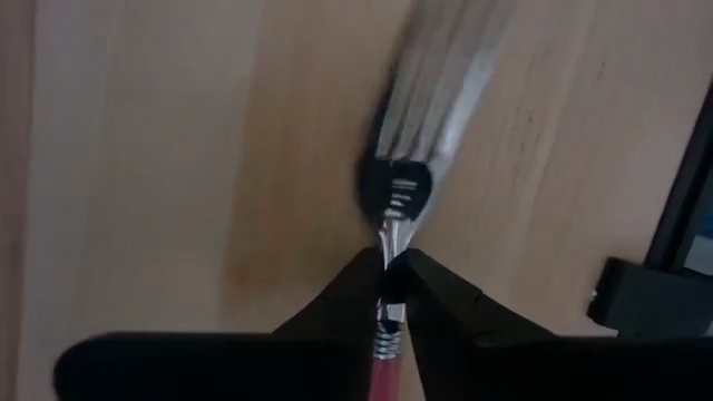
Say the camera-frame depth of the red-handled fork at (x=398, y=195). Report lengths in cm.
Looks like 8.8 cm.

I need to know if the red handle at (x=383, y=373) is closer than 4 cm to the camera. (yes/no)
no

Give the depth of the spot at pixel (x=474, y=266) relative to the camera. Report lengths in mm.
It's 103 mm away.

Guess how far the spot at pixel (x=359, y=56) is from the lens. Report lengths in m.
I'd estimate 0.081 m.

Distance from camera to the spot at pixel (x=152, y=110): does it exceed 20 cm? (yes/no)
no

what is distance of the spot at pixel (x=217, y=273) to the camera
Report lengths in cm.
Somewhere near 8.7 cm.

